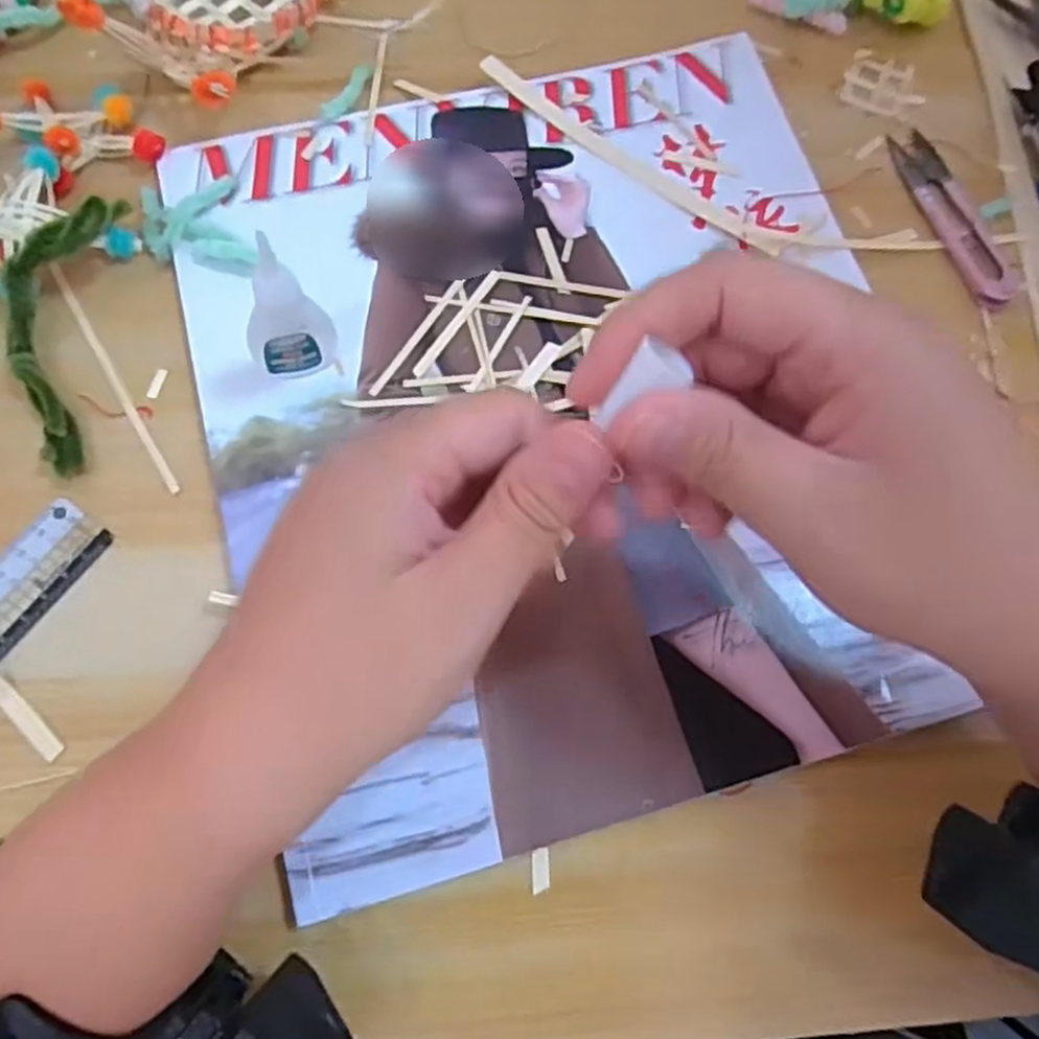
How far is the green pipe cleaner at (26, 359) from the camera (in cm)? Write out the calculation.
Edges: (98, 196), (51, 467)
Actual size ≈ 10.8 cm
Size in pixels = √((98 − 51)² + (467 − 196)²) = 275 px
Focal length ≈ 800 px
Distance from the camera = focal length × actual size / size in pixels = 800 × 10.8 / 275 = 31.4 cm
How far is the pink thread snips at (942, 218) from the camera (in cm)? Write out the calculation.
Edges: (890, 136), (997, 307)
Actual size ≈ 9.2 cm
Size in pixels = √((997 − 890)² + (307 − 136)²) = 202 px
Distance from the camera = focal length × actual size / size in pixels = 800 × 9.2 / 202 = 36.4 cm
